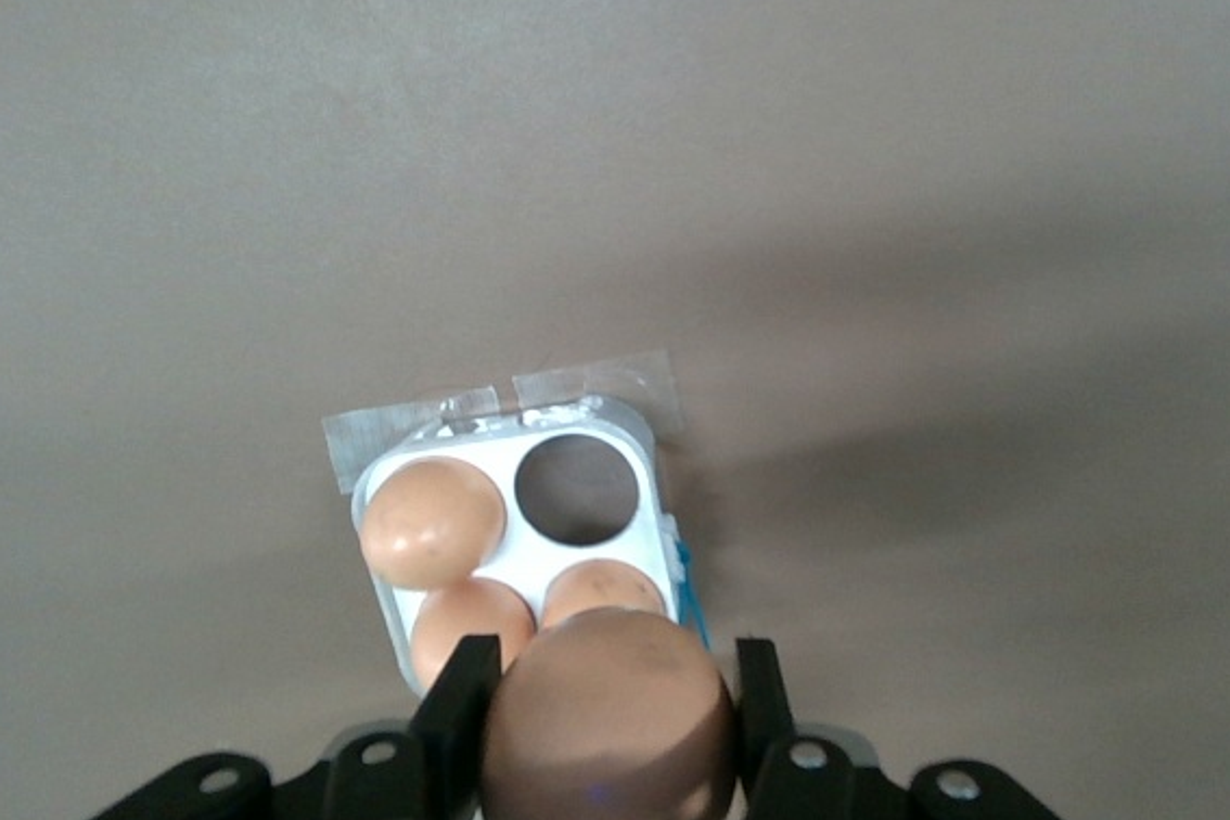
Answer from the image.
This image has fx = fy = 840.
For a two-finger grasp, how wide is the brown egg at (437, 517)? Answer: 4.4 centimetres
